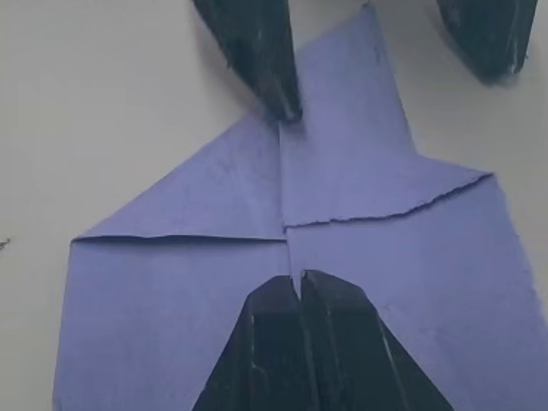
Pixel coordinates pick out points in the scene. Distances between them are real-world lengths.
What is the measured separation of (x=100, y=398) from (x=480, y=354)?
0.209 feet

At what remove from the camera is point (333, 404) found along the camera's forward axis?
0.064 m

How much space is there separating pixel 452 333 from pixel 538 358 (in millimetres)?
14

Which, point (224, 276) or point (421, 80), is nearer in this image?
point (224, 276)

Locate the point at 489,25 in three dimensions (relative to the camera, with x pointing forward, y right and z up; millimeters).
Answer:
(136, 51, 42)

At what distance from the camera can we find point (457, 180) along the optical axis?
0.117m

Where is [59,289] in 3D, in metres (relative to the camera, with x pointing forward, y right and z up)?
(0.101, -0.039, -0.015)

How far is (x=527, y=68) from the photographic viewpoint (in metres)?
0.140

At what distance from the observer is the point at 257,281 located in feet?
0.329

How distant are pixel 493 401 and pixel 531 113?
70 mm

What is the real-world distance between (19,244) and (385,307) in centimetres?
6.9

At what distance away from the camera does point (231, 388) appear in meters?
0.071

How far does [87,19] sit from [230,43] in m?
0.049

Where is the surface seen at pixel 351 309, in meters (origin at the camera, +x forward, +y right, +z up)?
(0.080, 0.011, -0.015)

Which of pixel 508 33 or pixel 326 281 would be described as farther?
pixel 508 33

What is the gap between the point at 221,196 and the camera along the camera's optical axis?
112 millimetres

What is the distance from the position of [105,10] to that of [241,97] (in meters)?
0.047

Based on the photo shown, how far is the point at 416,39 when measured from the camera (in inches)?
5.71

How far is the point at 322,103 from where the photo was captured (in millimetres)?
130

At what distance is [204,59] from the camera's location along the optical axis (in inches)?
5.39
